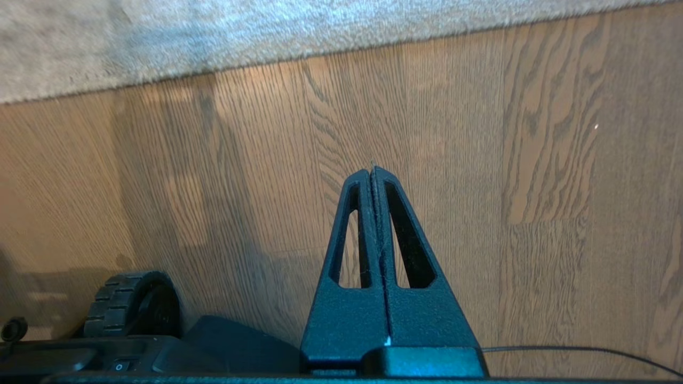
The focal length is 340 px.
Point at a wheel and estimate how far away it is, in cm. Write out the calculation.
Location: (134, 307)
Edge pixels: (91, 304), (178, 303)
Size in the image = √((178 − 91)² + (304 − 303)²) = 87 px
True size ≈ 12.4 cm
Depth = focal length × true size / size in the image = 340 × 12.4 / 87 = 48.5 cm
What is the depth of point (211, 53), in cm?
42.4
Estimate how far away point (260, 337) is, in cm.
53.0
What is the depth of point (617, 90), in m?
0.43
